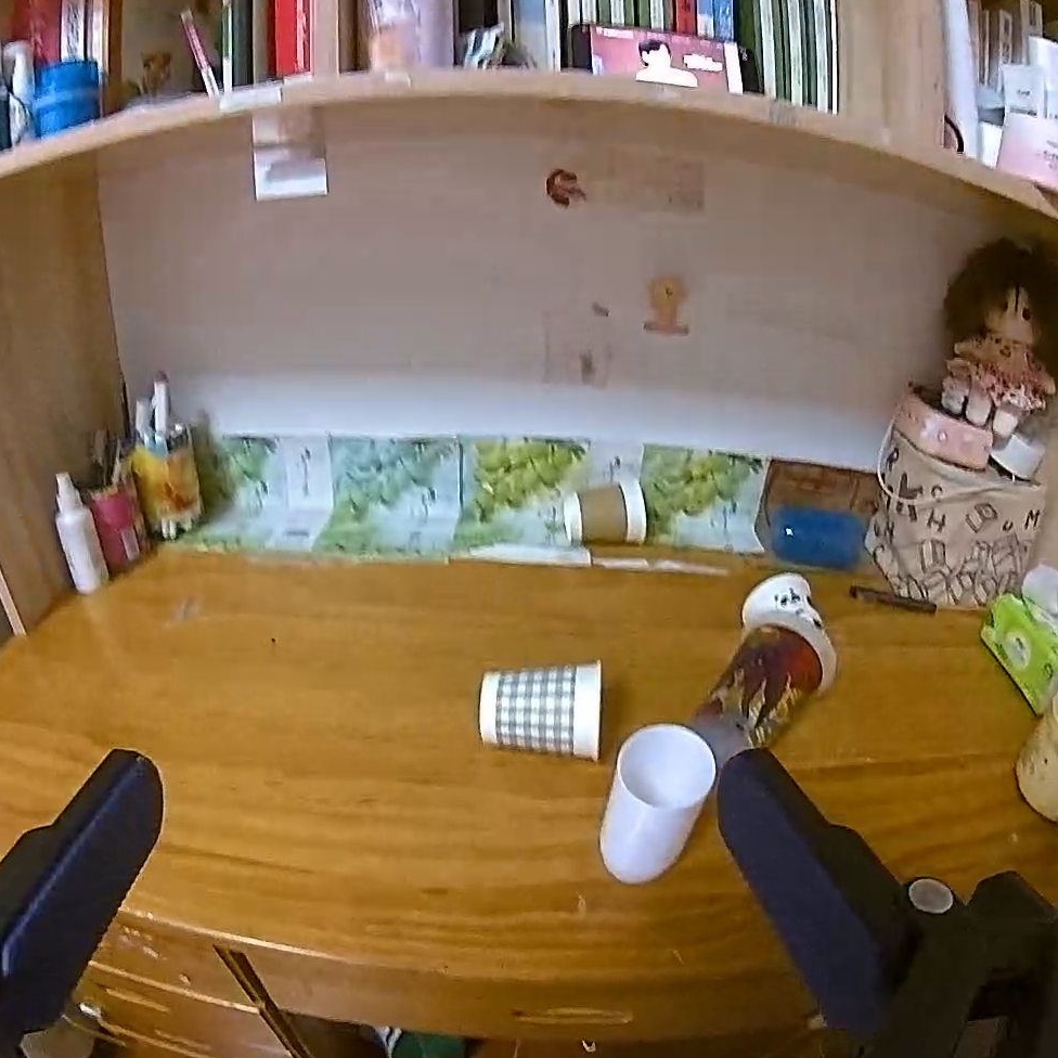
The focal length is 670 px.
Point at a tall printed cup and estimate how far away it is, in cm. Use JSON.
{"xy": [764, 683], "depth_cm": 43.4}
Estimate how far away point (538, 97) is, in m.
0.31
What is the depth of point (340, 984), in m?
0.38
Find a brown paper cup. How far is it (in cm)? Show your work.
Position in the image: (607, 511)
Endpoints: (570, 515), (647, 513)
Size in pixels = sqrt((647 - 570)^2 + (515 - 513)^2) = 77 px
Actual size ≈ 8.4 cm
Depth = focal length * actual size / size in pixels = 670 * 8.4 / 77 = 73.1 cm
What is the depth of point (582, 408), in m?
0.70
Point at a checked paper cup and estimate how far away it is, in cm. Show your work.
Position in the image: (540, 707)
Endpoints: (478, 711), (602, 711)
Size in pixels = 602 - 478 = 124 px
Actual size ≈ 8.6 cm
Depth = focal length * actual size / size in pixels = 670 * 8.6 / 124 = 46.5 cm
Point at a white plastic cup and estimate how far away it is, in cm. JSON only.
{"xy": [655, 802], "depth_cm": 36.2}
